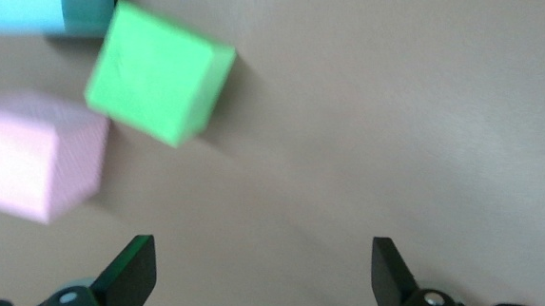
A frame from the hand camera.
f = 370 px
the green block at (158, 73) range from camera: 214 millimeters
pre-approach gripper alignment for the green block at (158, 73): 64 millimeters to the left / 83 millimeters up
